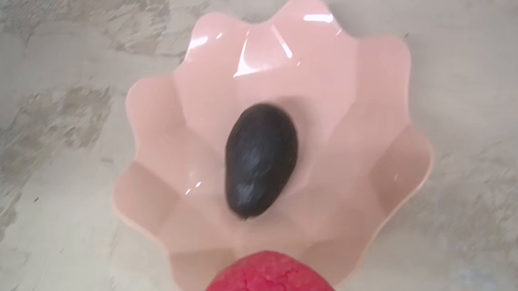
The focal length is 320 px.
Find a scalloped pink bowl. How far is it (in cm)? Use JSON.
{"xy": [291, 61], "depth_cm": 32.5}
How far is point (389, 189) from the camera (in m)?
0.229
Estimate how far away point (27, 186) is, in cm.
36.5
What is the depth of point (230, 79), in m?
0.338
